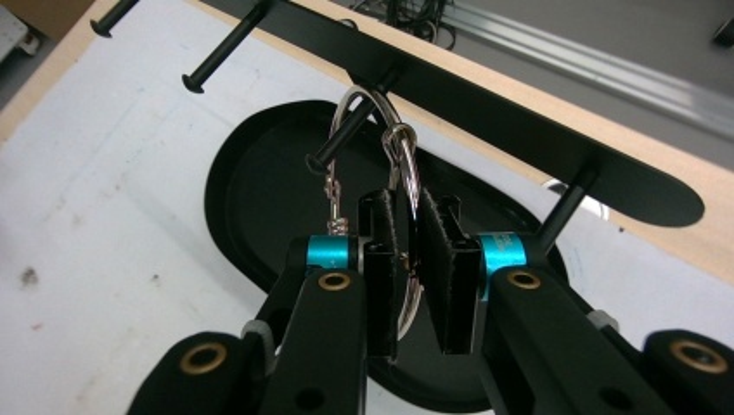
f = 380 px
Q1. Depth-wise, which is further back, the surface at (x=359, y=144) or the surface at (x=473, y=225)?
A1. The surface at (x=359, y=144) sits farther back.

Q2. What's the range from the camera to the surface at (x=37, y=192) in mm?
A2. 417 mm, roughly.

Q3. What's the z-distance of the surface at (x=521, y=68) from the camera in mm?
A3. It's about 1094 mm away.

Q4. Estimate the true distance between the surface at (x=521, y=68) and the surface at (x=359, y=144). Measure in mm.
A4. 961 mm

